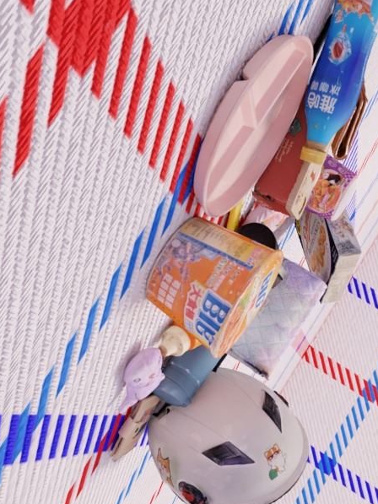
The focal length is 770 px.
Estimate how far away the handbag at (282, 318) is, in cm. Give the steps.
Endpoints: (307, 270), (249, 366)
True size: about 19.2 cm
Size in pixels = sqrt((307 - 249)^2 + (366 - 270)^2) = 112 px
Distance = focal length * true size / size in pixels = 770 * 19.2 / 112 = 132.0 cm
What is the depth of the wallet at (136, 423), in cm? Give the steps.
Endpoints: (152, 394), (113, 461)
True size: about 11.6 cm
Size in pixels = sqrt((152 - 113)^2 + (461 - 394)^2) = 78 px
Distance = focal length * true size / size in pixels = 770 * 11.6 / 78 = 114.5 cm
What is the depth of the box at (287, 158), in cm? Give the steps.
Endpoints: (303, 101), (253, 195)
True size: about 14.4 cm
Size in pixels = sqrt((303 - 253)^2 + (195 - 101)^2) = 106 px
Distance = focal length * true size / size in pixels = 770 * 14.4 / 106 = 104.6 cm
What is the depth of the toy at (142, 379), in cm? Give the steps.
Endpoints: (158, 347), (120, 410)
True size: about 9.7 cm
Size in pixels = sqrt((158 - 120)^2 + (410 - 347)^2) = 74 px
Distance = focal length * true size / size in pixels = 770 * 9.7 / 74 = 100.9 cm
